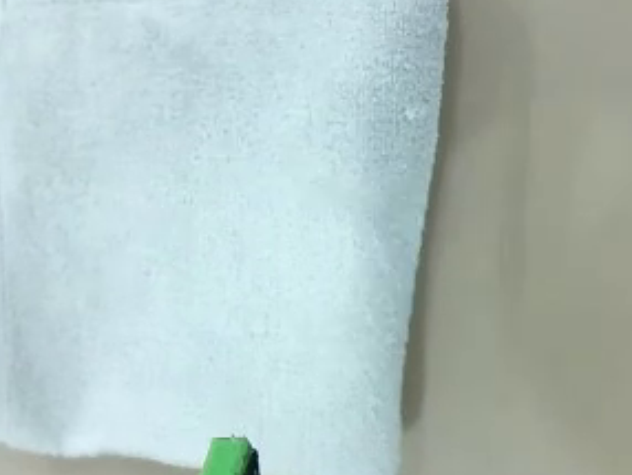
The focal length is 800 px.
Operator: Along the viewing direction, how far away is the surface at x=85, y=3?
Options: 20.2 cm | 29.1 cm | 14.1 cm
Robot: 29.1 cm
Operator: Verify: the towel located at x=193, y=255 has smaller depth from the camera than the surface at x=580, y=142.
Options: No | Yes
Robot: No
Operator: Say the depth of the surface at x=155, y=328.
Options: 9.2 cm | 13.7 cm | 20.4 cm | 30.3 cm
Robot: 30.3 cm
Operator: How much is the distance from the surface at x=580, y=142 to the towel located at x=193, y=255?
Options: 14.4 cm | 4.0 cm | 7.6 cm
Robot: 14.4 cm
Operator: Which is nearer in depth, the surface at x=78, y=69 or the surface at x=626, y=239?
Options: the surface at x=78, y=69 | the surface at x=626, y=239
Robot: the surface at x=626, y=239
